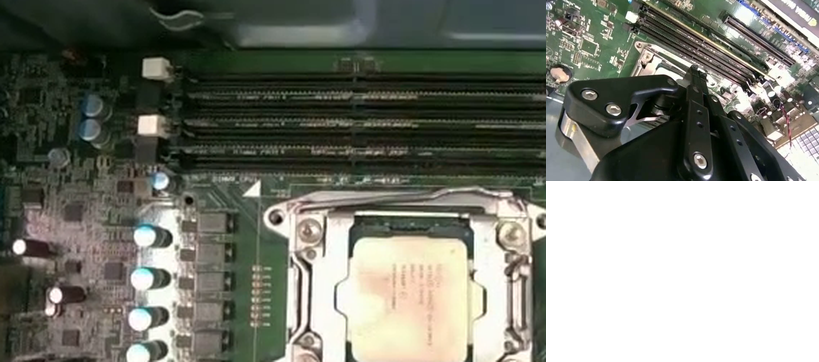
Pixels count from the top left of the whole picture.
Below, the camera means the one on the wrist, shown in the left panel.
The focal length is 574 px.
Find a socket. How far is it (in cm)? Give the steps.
Location: (301, 297)
Opposite edges: (287, 300), (532, 300)
Apparent size = 532 − 287 = 245 px
Actual size ≈ 8.3 cm
Distance = focal length × actual size ÷ apparent size = 574 × 8.3 ÷ 245 = 19.4 cm
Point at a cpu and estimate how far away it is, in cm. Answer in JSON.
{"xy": [409, 300], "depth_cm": 19.1}
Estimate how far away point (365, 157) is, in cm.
20.3
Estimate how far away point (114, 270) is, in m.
0.20
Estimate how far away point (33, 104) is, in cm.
21.2
